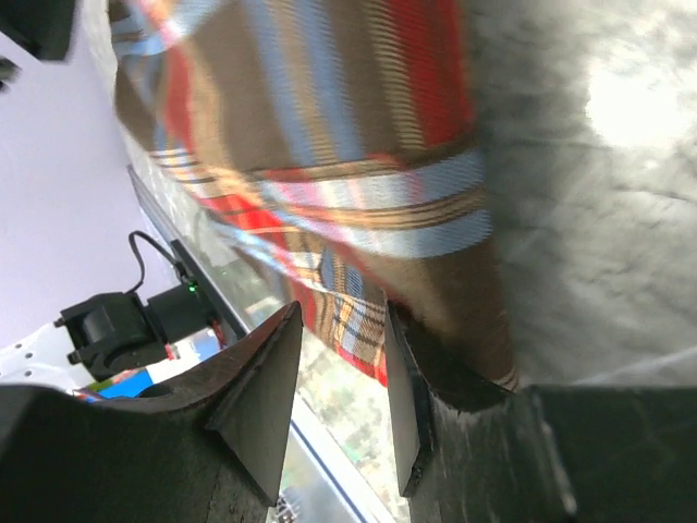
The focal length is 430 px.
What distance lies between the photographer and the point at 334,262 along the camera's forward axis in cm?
15.5

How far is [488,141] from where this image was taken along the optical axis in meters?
0.110

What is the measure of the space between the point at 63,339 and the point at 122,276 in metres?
0.372

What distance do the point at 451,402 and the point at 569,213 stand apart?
0.195ft

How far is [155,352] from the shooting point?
0.471 m

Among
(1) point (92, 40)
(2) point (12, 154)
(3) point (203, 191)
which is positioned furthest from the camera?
(2) point (12, 154)

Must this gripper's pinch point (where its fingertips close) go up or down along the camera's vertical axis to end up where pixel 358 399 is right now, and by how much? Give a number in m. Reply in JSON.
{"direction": "down", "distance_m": 0.069}

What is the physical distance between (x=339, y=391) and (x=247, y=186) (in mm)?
191

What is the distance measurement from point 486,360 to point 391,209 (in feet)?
0.180

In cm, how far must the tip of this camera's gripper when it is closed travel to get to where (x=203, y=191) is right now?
8.3

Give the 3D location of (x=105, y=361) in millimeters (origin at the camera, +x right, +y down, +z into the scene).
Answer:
(-262, 106, 441)

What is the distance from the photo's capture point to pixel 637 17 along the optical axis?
0.243ft

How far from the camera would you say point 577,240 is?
0.101 m

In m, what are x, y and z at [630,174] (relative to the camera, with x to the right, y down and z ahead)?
(0.055, -0.017, 0.086)

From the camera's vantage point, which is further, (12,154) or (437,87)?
(12,154)

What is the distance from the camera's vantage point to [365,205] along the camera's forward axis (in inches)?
4.17

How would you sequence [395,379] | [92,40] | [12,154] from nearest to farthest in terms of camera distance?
[395,379] → [92,40] → [12,154]

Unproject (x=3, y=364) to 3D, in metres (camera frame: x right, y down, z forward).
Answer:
(-0.342, 0.102, 0.409)

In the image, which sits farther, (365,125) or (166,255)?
(166,255)

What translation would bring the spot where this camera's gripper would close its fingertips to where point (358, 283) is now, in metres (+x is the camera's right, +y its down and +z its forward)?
(0.006, -0.010, 0.001)

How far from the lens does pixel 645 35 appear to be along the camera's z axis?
74 millimetres

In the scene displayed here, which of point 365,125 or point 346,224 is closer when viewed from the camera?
point 365,125

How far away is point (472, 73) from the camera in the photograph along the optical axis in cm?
10.6

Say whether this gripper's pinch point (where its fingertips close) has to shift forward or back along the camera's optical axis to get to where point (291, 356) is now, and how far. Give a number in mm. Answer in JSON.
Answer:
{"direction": "back", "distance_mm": 21}

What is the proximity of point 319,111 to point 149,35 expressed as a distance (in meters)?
0.092

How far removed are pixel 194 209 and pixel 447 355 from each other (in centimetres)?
37.8

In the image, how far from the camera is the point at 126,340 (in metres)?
0.445
